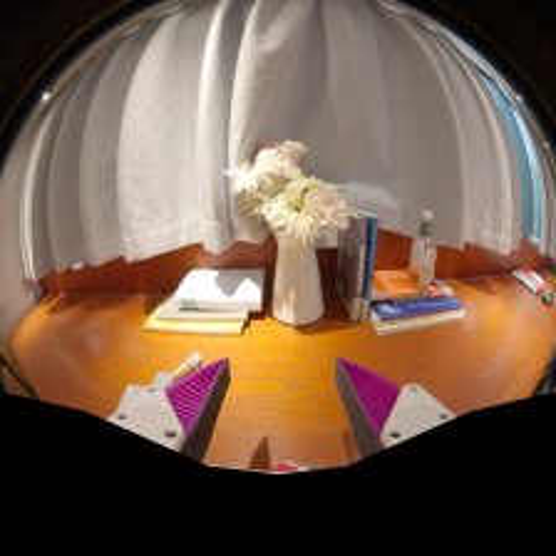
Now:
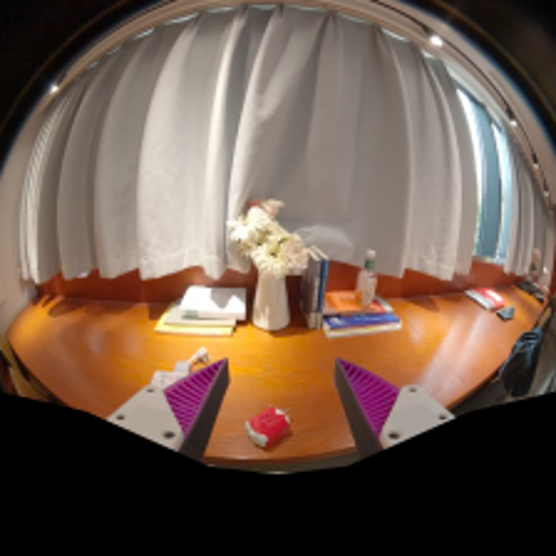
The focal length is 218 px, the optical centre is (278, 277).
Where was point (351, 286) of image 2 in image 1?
[402, 263]
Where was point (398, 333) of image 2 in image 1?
[463, 324]
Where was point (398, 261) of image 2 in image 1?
[458, 228]
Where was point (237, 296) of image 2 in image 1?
[251, 279]
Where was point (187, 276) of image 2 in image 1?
[188, 258]
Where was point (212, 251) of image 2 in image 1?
[209, 215]
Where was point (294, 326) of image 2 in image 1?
[330, 318]
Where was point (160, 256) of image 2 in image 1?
[147, 231]
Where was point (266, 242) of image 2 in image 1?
[284, 191]
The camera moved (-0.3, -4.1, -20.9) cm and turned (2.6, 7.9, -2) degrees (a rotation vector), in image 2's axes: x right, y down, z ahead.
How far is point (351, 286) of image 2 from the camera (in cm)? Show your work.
Match in image 1: (402, 263)
Lens distortion: too large to triangulate
Depth by eye: about 86.4 cm
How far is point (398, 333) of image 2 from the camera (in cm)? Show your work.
Match in image 1: (463, 324)
Lens distortion: too large to triangulate
Depth by eye: about 65.5 cm
